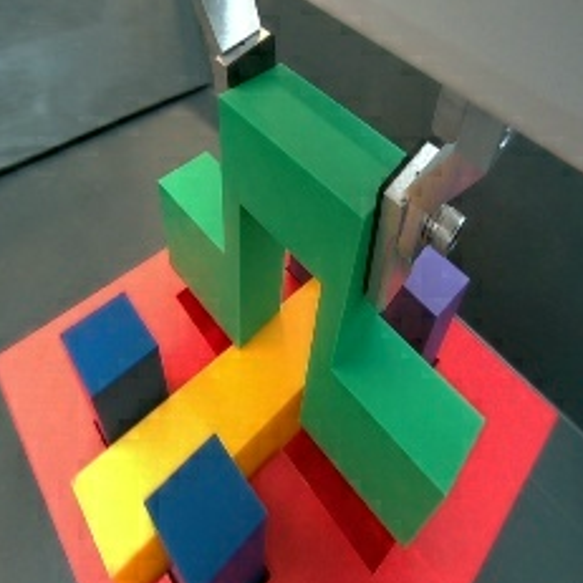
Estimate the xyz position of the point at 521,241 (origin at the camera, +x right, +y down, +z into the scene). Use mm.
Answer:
(167, -28, 284)

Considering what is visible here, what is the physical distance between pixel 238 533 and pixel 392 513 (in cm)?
5.9

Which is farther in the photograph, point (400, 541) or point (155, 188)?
point (155, 188)

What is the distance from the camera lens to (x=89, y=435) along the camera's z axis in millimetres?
200

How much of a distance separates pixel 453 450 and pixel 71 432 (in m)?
0.180

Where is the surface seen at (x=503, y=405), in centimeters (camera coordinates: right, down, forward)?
(12.3, 5.0, 22.6)

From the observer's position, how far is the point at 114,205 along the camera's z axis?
1.213 ft

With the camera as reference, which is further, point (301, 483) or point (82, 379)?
point (301, 483)

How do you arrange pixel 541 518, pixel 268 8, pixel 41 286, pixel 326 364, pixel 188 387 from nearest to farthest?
pixel 326 364, pixel 188 387, pixel 541 518, pixel 41 286, pixel 268 8

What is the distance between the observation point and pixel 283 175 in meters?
0.119

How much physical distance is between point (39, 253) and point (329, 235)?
1.024 ft

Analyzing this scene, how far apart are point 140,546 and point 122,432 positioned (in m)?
0.042

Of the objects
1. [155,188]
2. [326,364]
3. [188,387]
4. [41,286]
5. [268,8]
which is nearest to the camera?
[326,364]

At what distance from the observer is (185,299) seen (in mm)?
261

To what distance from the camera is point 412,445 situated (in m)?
0.130

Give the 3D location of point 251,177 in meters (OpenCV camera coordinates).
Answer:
(-0.013, -0.028, 0.132)

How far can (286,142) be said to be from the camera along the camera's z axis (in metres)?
0.117

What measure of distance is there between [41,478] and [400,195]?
19.0 cm

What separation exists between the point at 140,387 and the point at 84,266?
197 millimetres

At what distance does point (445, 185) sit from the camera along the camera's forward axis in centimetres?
9.9

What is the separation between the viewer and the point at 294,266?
10.21 inches

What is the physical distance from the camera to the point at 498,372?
238mm

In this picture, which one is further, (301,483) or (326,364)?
(301,483)
